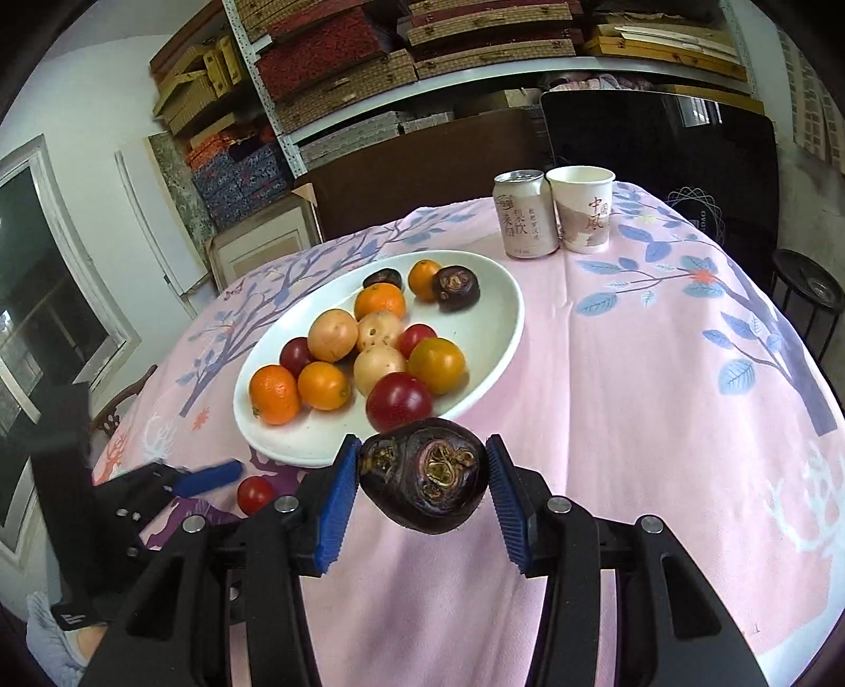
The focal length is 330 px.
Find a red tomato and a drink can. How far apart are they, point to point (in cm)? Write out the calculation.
Red tomato: at (400, 399), depth ≈ 18.0 cm
Drink can: at (523, 192), depth ≈ 28.5 cm
Difference in the image plane ≈ 22.1 cm
Depth difference = 28.5 - 18.0 = 10.5 cm
Distance = √(difference in the image plane² + depth difference²) = √(22.1² + 10.5²) = 24.5 cm
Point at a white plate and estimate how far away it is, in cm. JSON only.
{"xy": [485, 330], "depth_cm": 25.2}
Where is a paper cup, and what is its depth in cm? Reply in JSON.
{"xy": [582, 192], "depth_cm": 25.4}
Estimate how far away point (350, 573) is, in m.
0.151
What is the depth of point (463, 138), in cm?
88.5
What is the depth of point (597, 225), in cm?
27.8
